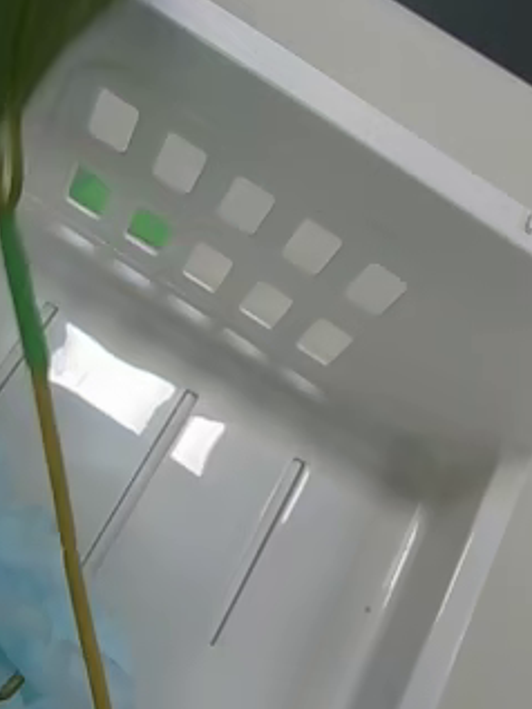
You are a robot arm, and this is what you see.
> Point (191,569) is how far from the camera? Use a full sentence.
Point (191,569) sits 301 millimeters from the camera.
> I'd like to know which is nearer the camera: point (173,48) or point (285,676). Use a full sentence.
Checking point (173,48) against point (285,676), the one with less depth is point (173,48).
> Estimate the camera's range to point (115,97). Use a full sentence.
The photo places point (115,97) at a depth of 265 millimeters.
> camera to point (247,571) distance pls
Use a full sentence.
The depth at point (247,571) is 307 millimeters.
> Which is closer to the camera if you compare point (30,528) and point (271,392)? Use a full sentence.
Looking at point (30,528) and point (271,392), the camera sits closer to point (30,528).
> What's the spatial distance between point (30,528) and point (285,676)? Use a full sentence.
Taking depth into account, point (30,528) and point (285,676) are 112 millimeters apart.
